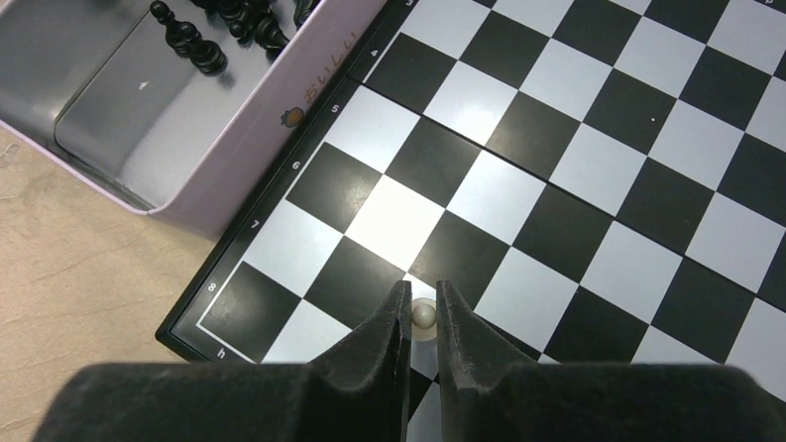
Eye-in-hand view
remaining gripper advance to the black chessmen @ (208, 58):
12.3 centimeters
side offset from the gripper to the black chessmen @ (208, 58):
10.8 centimeters to the left
